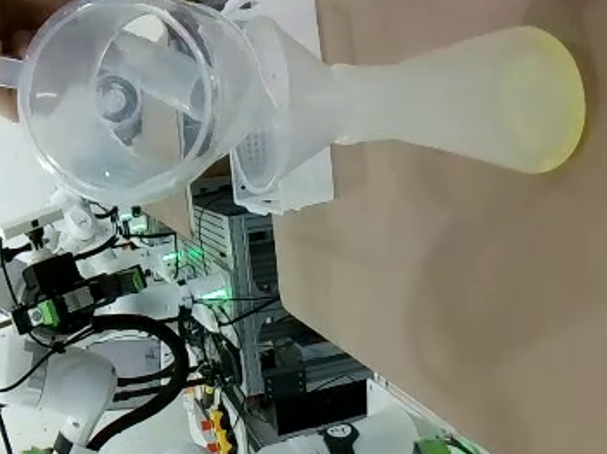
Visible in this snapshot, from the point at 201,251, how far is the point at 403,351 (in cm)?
166.5

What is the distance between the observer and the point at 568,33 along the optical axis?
1.291 ft

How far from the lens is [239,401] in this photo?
76.91 inches

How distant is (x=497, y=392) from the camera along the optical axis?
51.6 cm

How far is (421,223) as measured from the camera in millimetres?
607

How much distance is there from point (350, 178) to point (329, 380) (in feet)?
4.907

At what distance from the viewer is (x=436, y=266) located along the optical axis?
591 millimetres

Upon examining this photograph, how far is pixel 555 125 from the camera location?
38.2 centimetres

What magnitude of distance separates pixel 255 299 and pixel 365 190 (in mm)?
1261

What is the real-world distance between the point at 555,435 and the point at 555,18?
0.307 m

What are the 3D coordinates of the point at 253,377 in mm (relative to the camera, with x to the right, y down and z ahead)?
(-156, 482, 1974)

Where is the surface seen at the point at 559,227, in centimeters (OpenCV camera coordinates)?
(18.5, -0.3, 43.1)

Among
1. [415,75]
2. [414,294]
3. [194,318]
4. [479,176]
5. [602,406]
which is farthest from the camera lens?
[194,318]

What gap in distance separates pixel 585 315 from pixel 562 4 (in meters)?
0.214

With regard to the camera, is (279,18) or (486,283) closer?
(486,283)

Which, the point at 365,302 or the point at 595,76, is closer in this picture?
the point at 595,76

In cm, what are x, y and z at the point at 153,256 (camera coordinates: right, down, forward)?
(-65.0, 12.4, 267.3)

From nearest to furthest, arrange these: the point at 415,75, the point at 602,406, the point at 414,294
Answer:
the point at 415,75 < the point at 602,406 < the point at 414,294

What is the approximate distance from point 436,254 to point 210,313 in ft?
4.673

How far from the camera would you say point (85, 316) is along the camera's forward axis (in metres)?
0.658

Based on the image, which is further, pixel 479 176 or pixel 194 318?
pixel 194 318

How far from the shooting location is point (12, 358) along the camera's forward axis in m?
0.679

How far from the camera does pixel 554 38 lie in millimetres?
392
